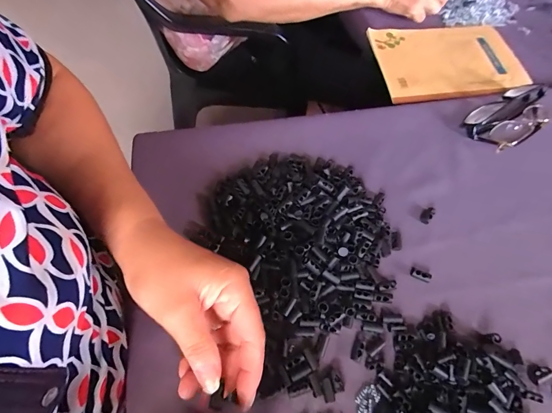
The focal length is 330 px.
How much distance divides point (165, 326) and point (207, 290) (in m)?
0.03

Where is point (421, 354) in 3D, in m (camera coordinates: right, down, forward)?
(0.126, 0.128, 0.283)

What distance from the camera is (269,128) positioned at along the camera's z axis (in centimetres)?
39.5

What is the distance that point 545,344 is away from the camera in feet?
0.98

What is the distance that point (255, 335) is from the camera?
0.22 meters

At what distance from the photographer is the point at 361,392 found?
0.27 metres

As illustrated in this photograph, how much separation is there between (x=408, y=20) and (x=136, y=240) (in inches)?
21.51

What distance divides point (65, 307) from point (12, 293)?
31 mm

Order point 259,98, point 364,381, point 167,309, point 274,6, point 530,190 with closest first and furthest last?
point 167,309 < point 364,381 < point 530,190 < point 274,6 < point 259,98

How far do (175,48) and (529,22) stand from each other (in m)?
0.68

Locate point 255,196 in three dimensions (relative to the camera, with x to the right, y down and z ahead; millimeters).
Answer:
(-21, -10, 339)

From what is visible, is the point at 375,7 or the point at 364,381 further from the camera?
the point at 375,7

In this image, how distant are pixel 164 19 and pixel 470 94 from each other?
487mm

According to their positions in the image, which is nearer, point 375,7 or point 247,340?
point 247,340

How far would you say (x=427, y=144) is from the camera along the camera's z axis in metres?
0.40

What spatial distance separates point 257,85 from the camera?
68.8cm

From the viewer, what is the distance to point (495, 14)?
563 mm

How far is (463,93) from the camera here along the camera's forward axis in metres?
0.45

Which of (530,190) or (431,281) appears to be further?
(530,190)

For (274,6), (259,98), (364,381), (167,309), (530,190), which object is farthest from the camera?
(259,98)

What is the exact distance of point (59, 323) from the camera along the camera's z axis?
0.19m

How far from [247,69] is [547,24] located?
547 mm

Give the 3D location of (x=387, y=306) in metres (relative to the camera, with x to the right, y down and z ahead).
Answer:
(0.105, 0.094, 0.308)
